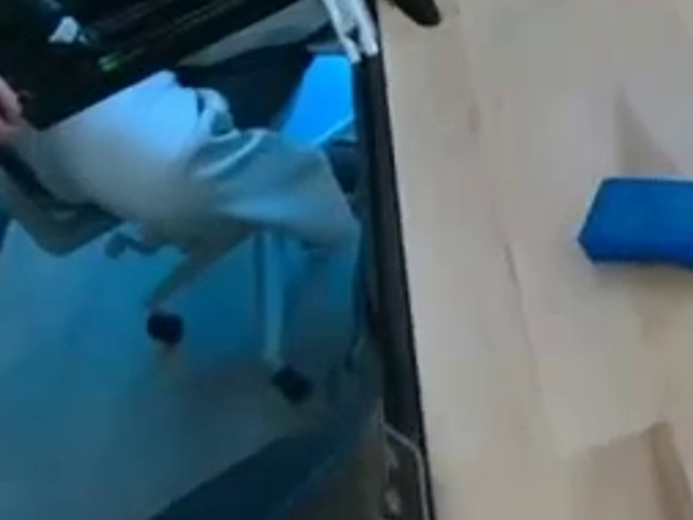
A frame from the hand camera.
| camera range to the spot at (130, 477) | 1.71 m |
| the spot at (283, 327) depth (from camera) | 1.70 m |
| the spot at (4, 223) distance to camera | 2.59 m |
